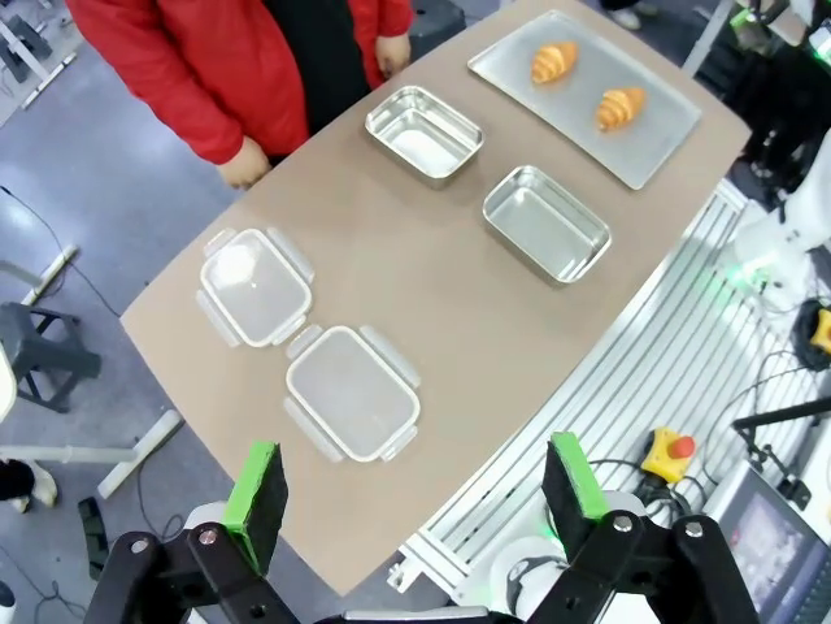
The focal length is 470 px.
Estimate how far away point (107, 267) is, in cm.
172.1
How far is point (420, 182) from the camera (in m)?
0.768
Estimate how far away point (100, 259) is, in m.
1.732
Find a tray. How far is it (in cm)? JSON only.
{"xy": [632, 152], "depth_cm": 77.5}
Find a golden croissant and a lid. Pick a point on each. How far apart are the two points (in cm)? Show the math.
Golden croissant: at (555, 59), depth ≈ 78.7 cm
Lid: at (257, 291), depth ≈ 72.4 cm
Gap across the image ≈ 69.4 cm
Depth gap = 78.7 - 72.4 = 6.3 cm
Distance = sqrt(gap across the image^2 + depth gap^2) = sqrt(69.4^2 + 6.3^2) = 69.7 cm
